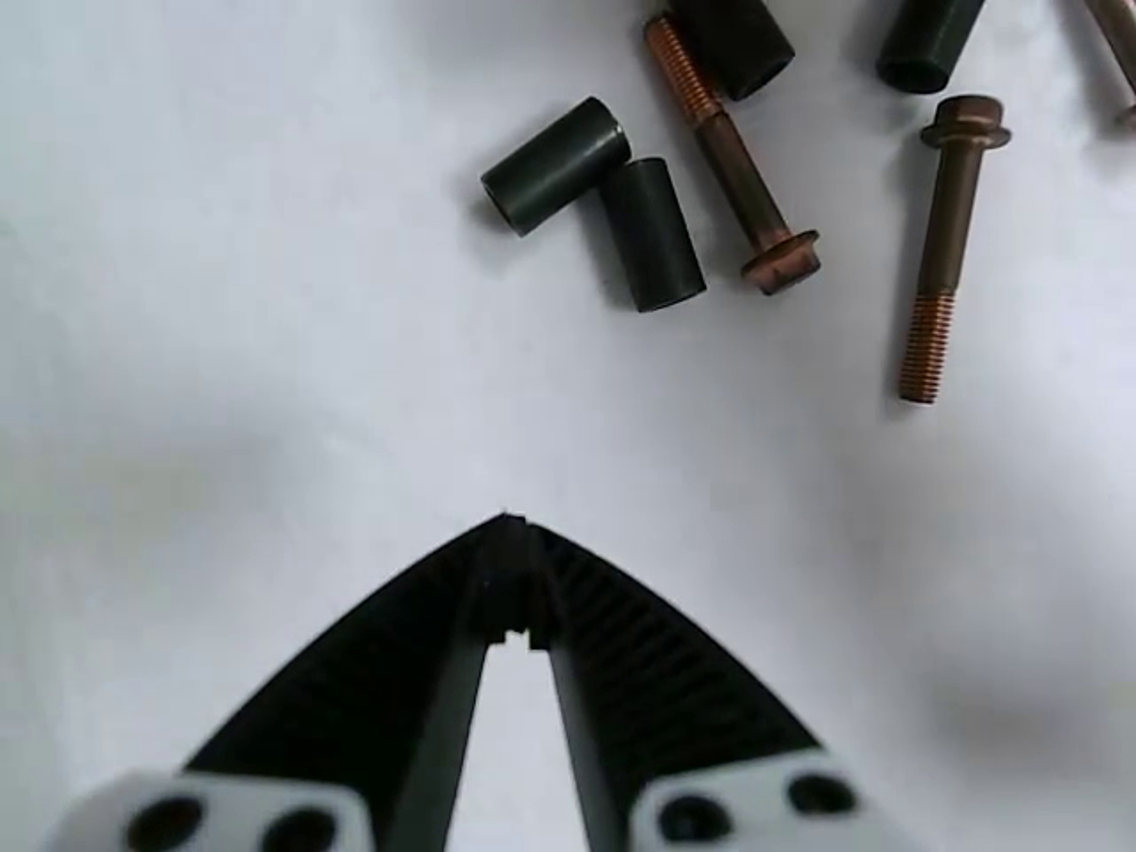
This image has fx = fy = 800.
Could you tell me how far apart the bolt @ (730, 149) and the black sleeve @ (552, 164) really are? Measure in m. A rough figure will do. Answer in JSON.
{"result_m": 0.04}
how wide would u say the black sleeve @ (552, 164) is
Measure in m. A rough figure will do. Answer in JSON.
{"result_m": 0.02}
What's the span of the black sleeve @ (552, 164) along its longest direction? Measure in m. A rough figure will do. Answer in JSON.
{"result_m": 0.04}
